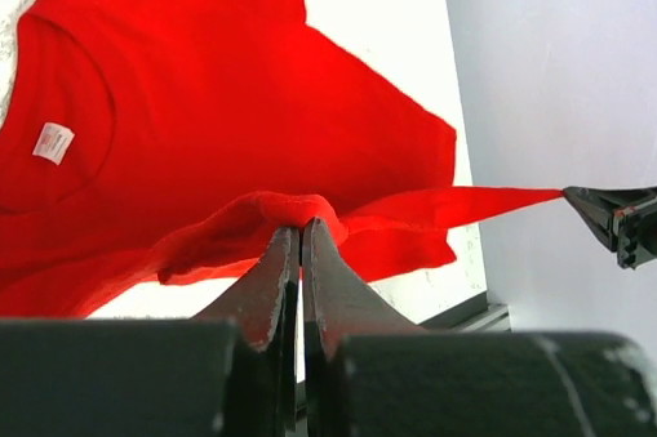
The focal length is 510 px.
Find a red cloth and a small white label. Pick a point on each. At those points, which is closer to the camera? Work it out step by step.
Red cloth: at (226, 125), depth ≈ 48.8 cm
Small white label: at (54, 139), depth ≈ 35.5 cm
Depths: 35.5 < 48.8
Answer: small white label
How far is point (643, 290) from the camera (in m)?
0.750
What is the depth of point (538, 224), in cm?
84.9
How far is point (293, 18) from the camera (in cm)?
58.0
